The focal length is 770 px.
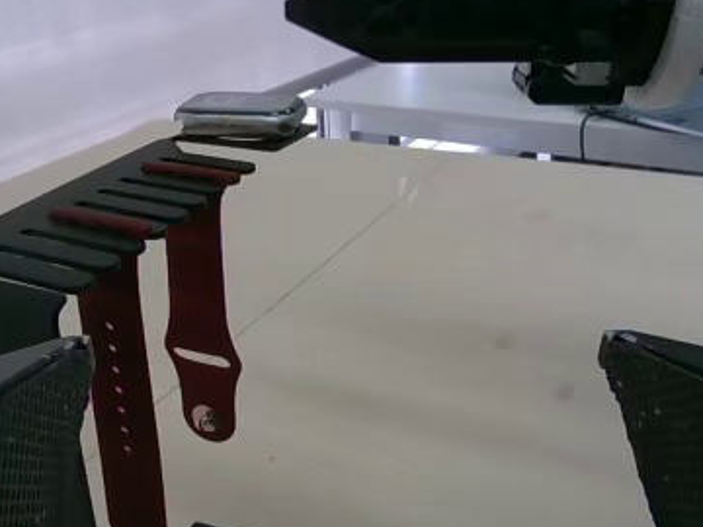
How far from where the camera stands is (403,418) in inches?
15.19

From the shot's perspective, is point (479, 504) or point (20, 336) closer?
point (20, 336)

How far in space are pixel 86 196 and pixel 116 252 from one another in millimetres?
32

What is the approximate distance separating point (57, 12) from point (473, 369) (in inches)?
29.87

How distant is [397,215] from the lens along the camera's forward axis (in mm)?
635

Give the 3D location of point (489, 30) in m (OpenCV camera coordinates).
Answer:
(0.037, -0.063, 0.214)

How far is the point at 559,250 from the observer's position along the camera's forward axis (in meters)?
0.566

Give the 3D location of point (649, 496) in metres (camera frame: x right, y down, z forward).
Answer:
(0.036, 0.028, 0.095)

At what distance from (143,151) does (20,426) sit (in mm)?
156

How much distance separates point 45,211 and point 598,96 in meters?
0.166

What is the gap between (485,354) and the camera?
1.447ft

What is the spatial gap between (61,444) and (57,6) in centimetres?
96.5

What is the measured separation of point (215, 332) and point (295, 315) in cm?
25.2

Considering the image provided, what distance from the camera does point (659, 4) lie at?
0.224m

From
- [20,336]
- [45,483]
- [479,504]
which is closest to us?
[45,483]

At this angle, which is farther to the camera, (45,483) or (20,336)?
(20,336)

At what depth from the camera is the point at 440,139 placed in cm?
110.1

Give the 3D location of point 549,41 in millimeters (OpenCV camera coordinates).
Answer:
(55, -62, 221)

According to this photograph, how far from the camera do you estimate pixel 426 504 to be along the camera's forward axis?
0.330 metres

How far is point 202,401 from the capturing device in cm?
24.5

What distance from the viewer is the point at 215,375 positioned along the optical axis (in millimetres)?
240

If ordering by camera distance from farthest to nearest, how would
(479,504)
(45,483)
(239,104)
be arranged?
(479,504), (239,104), (45,483)
